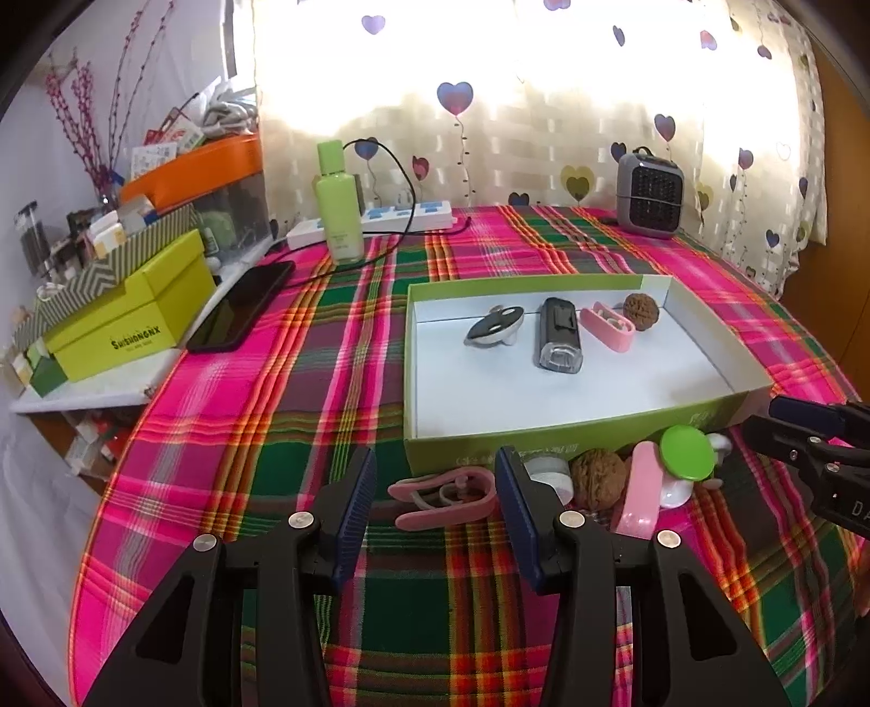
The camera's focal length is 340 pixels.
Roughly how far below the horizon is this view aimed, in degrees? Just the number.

39

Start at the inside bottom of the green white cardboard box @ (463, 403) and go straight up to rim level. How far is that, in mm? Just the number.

35

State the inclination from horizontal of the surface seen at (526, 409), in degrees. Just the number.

0

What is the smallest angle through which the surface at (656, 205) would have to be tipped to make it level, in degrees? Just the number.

82

